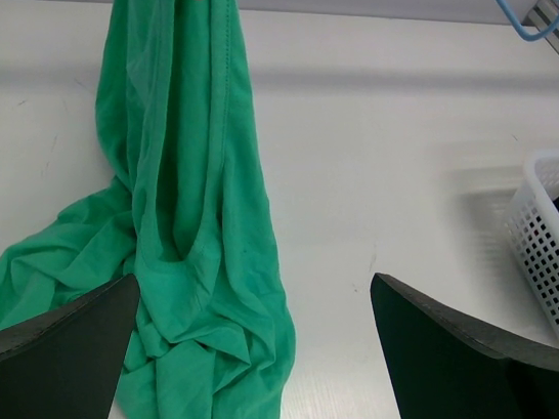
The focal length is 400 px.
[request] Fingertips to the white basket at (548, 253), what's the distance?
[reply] 42.8 cm
